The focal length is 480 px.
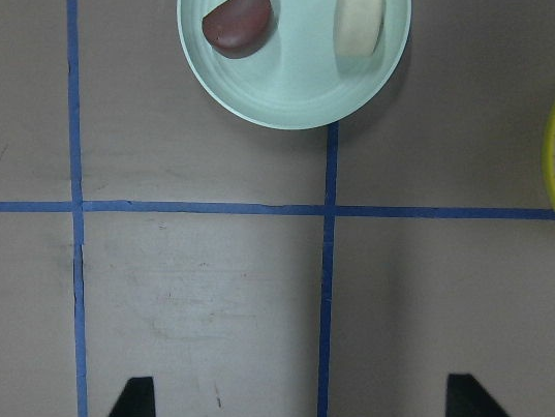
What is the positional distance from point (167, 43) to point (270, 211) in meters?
0.18

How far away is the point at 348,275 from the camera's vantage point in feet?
1.49

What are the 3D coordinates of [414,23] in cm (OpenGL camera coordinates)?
(12.2, 16.5, -43.1)

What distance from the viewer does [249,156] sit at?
0.44 m

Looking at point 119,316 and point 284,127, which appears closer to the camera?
point 284,127

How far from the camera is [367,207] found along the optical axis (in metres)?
0.45

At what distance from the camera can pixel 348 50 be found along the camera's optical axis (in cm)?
42.2

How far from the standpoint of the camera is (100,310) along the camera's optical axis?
1.500ft

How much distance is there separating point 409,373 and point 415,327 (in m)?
0.05

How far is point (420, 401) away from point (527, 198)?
218 mm

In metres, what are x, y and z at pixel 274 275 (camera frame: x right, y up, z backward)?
(-0.003, -0.064, -0.454)

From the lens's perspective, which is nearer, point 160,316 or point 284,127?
point 284,127

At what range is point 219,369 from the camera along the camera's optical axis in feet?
1.52

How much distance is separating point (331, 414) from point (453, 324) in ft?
0.48

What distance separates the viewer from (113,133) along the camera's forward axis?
17.33 inches

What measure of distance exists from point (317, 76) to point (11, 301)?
36.3cm

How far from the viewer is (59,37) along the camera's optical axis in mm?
432

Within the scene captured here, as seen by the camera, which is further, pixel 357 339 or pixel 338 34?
pixel 357 339

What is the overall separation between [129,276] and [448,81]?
13.62 inches

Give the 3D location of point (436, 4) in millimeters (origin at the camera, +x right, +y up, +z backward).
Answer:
(141, 181, -430)

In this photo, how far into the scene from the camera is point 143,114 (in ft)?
1.44
